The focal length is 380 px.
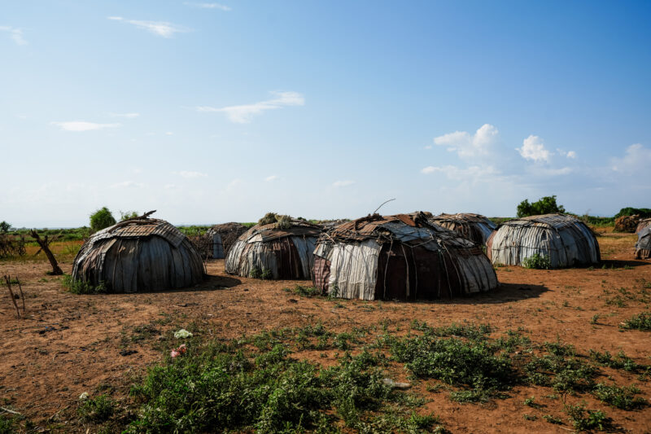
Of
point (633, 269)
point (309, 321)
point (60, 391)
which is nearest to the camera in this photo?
point (60, 391)

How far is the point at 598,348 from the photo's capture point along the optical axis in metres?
7.35

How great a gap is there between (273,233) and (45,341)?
10204 mm

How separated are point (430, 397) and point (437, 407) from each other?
10.8 inches

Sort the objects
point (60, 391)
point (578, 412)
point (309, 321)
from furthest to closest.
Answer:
point (309, 321), point (60, 391), point (578, 412)

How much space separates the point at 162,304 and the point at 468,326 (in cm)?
886

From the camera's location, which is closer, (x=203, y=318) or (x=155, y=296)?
(x=203, y=318)

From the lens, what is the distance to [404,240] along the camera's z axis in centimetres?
1223

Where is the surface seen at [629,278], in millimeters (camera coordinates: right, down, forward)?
(11438, 2327, 14141)

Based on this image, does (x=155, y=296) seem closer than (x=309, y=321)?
No

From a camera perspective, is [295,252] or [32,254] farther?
[32,254]

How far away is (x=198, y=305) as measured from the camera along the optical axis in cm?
1152

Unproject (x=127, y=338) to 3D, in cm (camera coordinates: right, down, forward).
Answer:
(-438, 268, 830)

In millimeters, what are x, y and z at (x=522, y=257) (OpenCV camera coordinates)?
(9675, 1995, 18422)

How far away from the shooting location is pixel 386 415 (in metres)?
4.99

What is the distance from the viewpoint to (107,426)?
488cm

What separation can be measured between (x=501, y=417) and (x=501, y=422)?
121 mm

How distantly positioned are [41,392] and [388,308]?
8108 mm

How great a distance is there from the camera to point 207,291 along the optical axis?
14062mm

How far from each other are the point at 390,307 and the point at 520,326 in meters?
3.51

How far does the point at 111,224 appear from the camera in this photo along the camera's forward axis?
3503cm

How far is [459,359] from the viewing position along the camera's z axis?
628cm

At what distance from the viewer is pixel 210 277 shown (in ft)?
56.9
